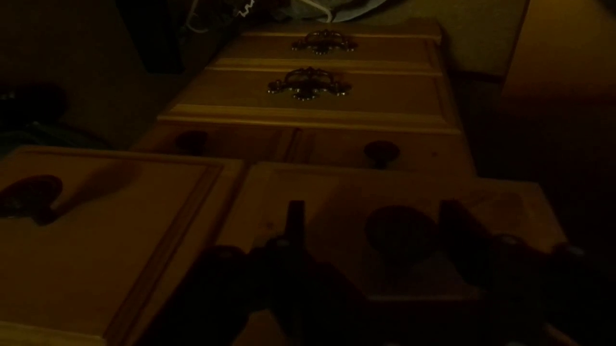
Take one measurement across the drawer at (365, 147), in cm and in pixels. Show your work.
True span ≈ 17.6 cm
Edges: (296, 143), (470, 155)
Apparent span = √((470 − 296)² + (155 − 143)²) = 174 px
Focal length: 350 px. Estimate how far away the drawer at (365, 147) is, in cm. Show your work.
Distance = focal length × true span / apparent span = 350 × 17.6 / 174 = 35.4 cm
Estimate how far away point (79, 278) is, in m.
0.160
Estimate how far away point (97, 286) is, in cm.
15.7
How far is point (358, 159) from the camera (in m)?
0.347
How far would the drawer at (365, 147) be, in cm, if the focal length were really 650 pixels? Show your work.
Distance = focal length × true span / apparent span = 650 × 17.6 / 174 = 65.7 cm
